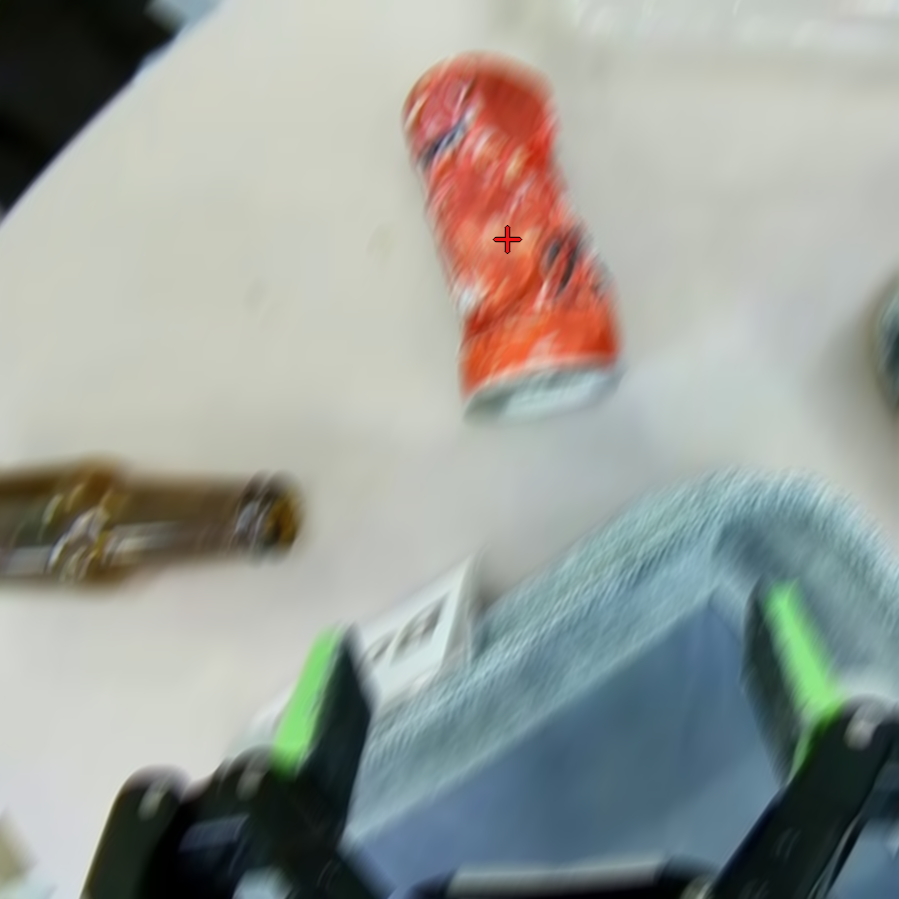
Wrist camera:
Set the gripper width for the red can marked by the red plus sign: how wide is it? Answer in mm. 43
